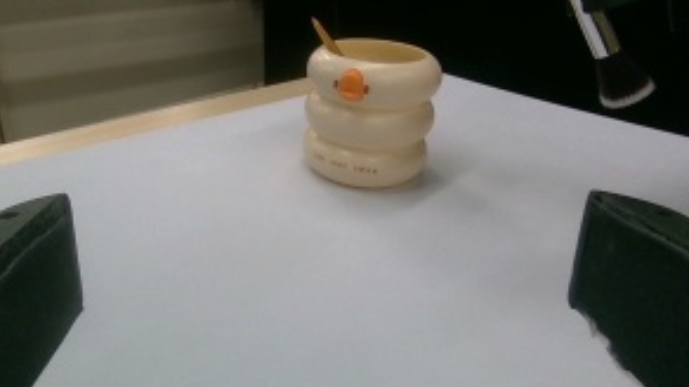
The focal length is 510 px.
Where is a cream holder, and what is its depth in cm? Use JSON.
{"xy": [376, 83], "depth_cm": 35.5}
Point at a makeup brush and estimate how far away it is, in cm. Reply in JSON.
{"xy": [626, 86], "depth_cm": 28.5}
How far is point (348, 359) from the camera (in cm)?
24.5
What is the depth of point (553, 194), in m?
0.40
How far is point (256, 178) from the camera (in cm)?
41.0
